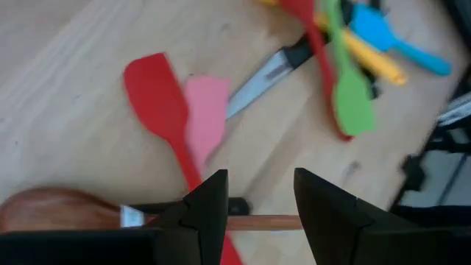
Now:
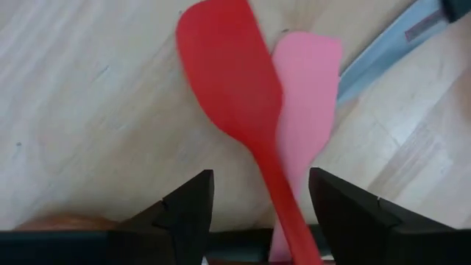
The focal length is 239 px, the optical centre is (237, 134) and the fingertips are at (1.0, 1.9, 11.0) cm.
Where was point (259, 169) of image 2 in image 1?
[175, 154]
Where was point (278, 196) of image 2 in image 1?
[187, 171]
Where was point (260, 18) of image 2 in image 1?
[174, 67]
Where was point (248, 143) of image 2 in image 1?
[168, 138]
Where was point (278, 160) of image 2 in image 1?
[188, 149]
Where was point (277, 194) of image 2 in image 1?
[187, 170]
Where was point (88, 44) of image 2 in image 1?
[68, 82]
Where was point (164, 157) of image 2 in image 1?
[115, 150]
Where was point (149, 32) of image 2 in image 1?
[106, 75]
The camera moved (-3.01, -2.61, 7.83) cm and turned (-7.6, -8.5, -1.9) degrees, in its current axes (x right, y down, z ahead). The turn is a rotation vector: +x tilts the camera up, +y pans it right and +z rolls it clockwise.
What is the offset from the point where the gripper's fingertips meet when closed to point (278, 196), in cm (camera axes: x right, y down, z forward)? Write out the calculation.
Match in image 1: (187, 171)
Lens distortion: small
Corrected for the turn = (187, 171) rotated by (7.6, 8.5, 1.9) degrees = (223, 138)
Shift in y = 138 - 196 = -58 px
Pixels from centre = 138 - 134 = 4 px
Depth = (focal length × move down - pixels from centre × move ahead) / shift = (239 × (-2.61) - 4 × 7.83) / (-58) = (-623.79 - 31.32) / (-58) = -655.11 / (-58) = 11.3 cm
Right of the camera = (x - centre x) × depth / focal length = (278 - 237) × 11.3 / 239 = 1.9 cm
Down from the camera = (y - centre y) × depth / focal length = (196 - 134) × 11.3 / 239 = 2.9 cm
Offset = (right, down, depth) - fingertips = (1.9, 2.9, 11.3) - (1.0, 1.9, 11.0) = (0.9, 1.0, 0.3) cm
Is that point where the fingertips would close? maybe
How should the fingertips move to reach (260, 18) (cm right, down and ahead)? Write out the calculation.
Match in image 1: (174, 67)
Lens distortion: small
Corrected for the turn = (174, 67) rotated by (7.6, 8.5, 1.9) degrees = (212, 32)
Shift in x = 212 - 260 = -48 px
Pixels from centre = 212 - 237 = -25 px
Depth = (focal length × move right - pixels from centre × move ahead) / shift = (239 × (-3.01) - (-25) × 7.83) / (-48) = (-719.39 - (-195.75)) / (-48) = -523.64 / (-48) = 10.9 cm
Right of the camera = (x - centre x) × depth / focal length = (260 - 237) × 10.9 / 239 = 1.0 cm
Down from the camera = (y - centre y) × depth / focal length = (18 - 134) × 10.9 / 239 = -5.3 cm
Offset = (right, down, depth) - fingertips = (1.0, -5.3, 10.9) - (1.0, 1.9, 11.0) = (0.0, -7.2, -0.1) cm
Is that point where the fingertips would close? no
